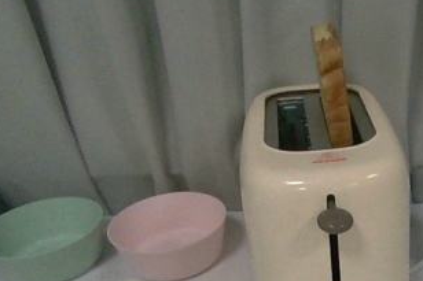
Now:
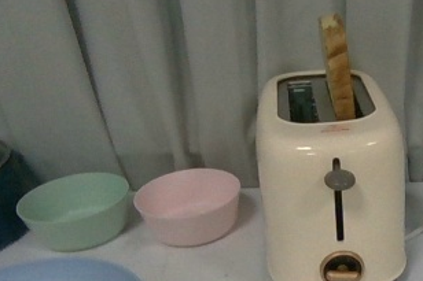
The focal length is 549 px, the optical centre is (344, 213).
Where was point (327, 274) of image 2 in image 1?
out of view
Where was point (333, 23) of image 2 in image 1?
[326, 36]
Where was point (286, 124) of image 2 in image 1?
[274, 152]
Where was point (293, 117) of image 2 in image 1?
[282, 140]
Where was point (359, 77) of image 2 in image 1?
[356, 92]
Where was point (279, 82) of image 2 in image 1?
[267, 99]
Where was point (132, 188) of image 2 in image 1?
[109, 212]
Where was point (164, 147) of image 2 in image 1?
[142, 168]
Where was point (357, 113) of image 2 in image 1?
[355, 136]
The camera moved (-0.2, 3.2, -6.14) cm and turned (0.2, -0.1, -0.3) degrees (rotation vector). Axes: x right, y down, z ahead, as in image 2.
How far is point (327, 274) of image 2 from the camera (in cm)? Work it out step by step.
In image 1: out of view, so can't triangulate
Estimated depth: about 47.8 cm
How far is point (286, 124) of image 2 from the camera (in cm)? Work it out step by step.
In image 1: (274, 152)
Lens distortion: small
With the camera's turn undone = (274, 152) rotated by (-0.2, 0.1, 0.3) degrees = (275, 154)
Parallax in y = 154 - 124 = 30 px
Pixels from centre = 154 - 213 = -59 px
Depth = (focal length * move down - pixels from centre * move ahead) / parallax = (549 * 3.2 - (-59) * (-6.14)) / 30 = (1756.8 - 362.26) / 30 = 1394.54 / 30 = 46.5 cm
